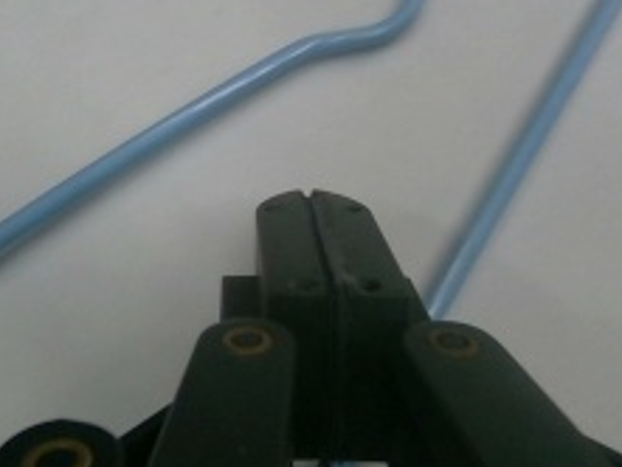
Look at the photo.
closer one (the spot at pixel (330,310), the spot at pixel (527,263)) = spot at pixel (330,310)
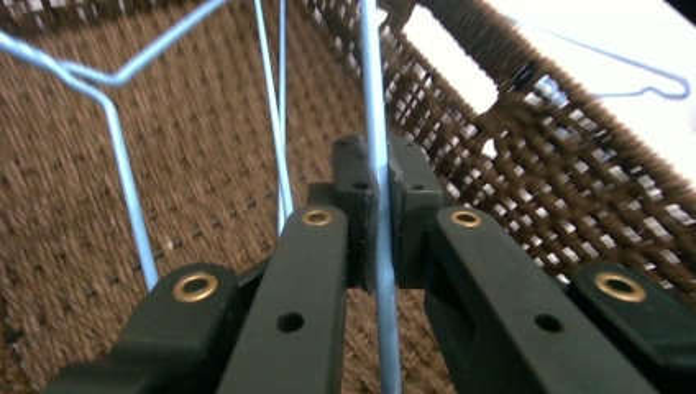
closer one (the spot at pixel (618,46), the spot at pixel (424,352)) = spot at pixel (424,352)
